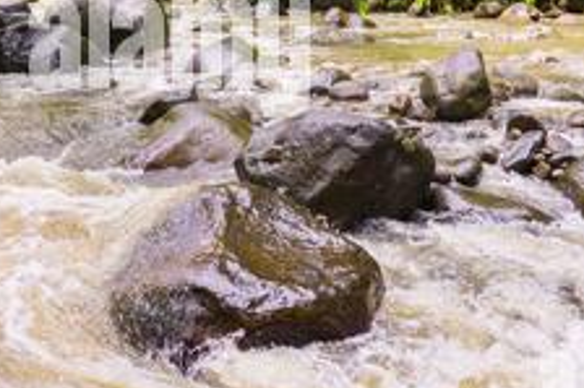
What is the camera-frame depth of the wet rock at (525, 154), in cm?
564.1
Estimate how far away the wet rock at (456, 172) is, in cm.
537.1
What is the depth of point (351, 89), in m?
7.750
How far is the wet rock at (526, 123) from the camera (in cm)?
618.9
